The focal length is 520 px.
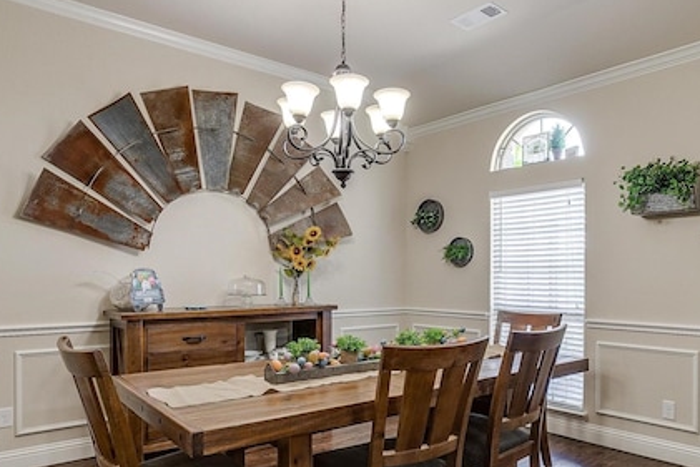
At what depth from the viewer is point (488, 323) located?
4620mm

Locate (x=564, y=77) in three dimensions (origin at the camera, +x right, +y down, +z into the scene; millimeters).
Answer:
(1680, -1208, 4111)

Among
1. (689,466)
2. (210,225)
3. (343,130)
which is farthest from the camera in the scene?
(210,225)

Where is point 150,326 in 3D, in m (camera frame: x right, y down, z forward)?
(-1.26, 0.60, 3.32)

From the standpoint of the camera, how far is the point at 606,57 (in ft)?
12.4

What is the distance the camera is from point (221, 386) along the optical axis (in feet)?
7.28

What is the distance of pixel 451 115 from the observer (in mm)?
5059

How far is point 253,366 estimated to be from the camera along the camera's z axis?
2695 mm

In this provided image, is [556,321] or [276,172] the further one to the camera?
[276,172]

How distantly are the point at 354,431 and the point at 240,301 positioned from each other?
4.34 feet

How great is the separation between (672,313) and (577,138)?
1524 mm

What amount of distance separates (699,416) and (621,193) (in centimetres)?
161

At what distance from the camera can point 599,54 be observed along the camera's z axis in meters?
3.77

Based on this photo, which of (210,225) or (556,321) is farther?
(210,225)

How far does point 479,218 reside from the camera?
477 centimetres

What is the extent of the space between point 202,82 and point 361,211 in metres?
1.80

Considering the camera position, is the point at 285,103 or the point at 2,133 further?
the point at 2,133

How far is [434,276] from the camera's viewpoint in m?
5.12

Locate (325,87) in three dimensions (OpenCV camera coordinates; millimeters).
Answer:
(-212, -1288, 4794)

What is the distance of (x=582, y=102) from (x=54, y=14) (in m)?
3.77

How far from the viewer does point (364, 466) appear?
205 centimetres

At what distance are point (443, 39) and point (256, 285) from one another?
2.32 metres

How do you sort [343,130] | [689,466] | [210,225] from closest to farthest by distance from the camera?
[343,130] → [689,466] → [210,225]
